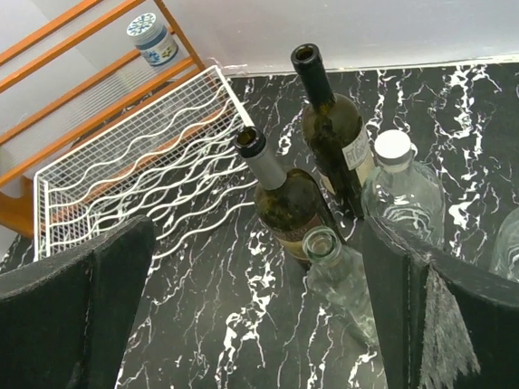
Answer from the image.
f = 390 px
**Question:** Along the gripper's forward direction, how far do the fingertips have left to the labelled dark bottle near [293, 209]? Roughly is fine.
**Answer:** 6 inches.

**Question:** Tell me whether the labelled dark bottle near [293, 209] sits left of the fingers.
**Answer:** No.

